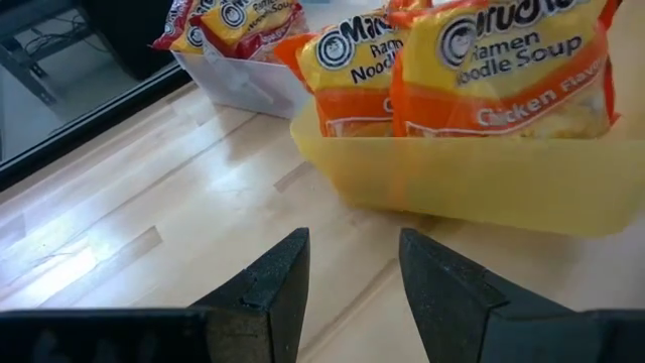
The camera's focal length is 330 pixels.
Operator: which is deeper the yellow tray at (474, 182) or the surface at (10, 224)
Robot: the surface at (10, 224)
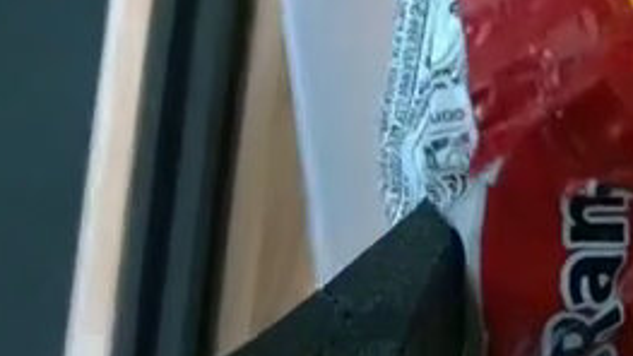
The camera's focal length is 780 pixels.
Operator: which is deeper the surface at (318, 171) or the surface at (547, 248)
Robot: the surface at (318, 171)
